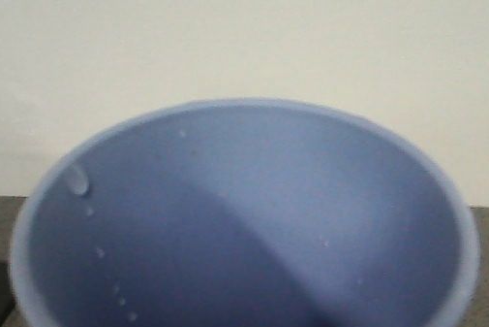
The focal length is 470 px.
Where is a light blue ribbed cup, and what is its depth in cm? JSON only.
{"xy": [245, 272], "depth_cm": 15.4}
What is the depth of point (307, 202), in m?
0.139
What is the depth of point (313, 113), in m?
0.133
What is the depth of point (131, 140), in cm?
12.3
